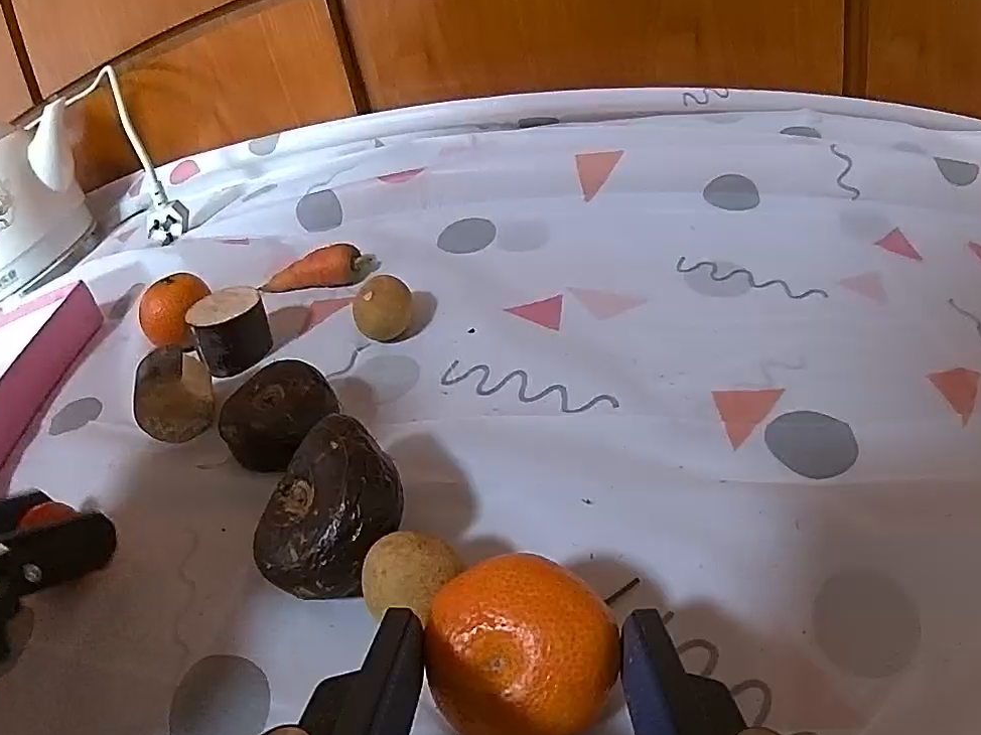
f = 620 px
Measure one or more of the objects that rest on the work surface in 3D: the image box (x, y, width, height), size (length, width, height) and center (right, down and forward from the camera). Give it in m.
1. cut eggplant piece: [254, 413, 150, 186], [0.043, 0.035, 0.029], [-0.042, 0.041, 0.156] m

